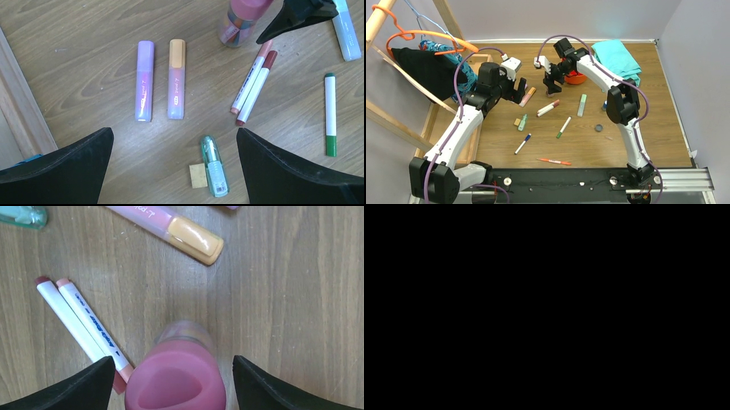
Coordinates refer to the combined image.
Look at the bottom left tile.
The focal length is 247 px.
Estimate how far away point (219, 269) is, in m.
0.21
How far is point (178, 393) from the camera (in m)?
0.09
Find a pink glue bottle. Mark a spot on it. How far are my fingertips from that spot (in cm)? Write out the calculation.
Where the fingertips would meet: at (172, 361), depth ≈ 14.9 cm
Pink glue bottle: at (175, 393), depth ≈ 9.2 cm
Ahead = object depth - fingertip depth = 9.2 - 14.9 = -5.7 cm
Right of the fingertips ≈ 0.3 cm
Down from the fingertips ≈ 0.5 cm
Total distance = √(ahead² + right² + down²) = √((-5.7)² + 0.3² + 0.5²) = 5.7 cm
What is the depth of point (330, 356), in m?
0.22
